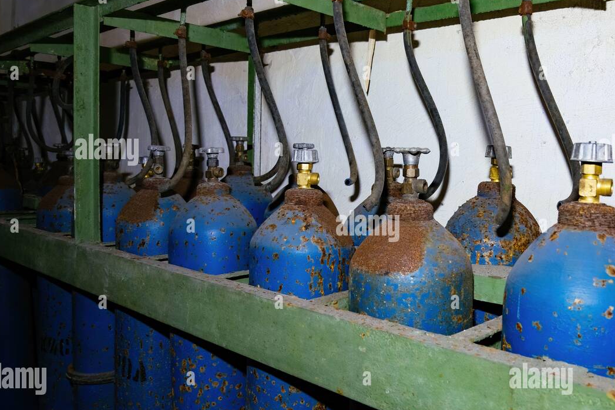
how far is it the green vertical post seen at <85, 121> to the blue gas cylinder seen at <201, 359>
0.73 metres

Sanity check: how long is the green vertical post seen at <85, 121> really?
0.63 metres

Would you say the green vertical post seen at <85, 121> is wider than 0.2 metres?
no

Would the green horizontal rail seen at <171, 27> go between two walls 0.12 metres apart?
yes

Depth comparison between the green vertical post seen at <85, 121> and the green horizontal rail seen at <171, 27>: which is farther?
the green horizontal rail

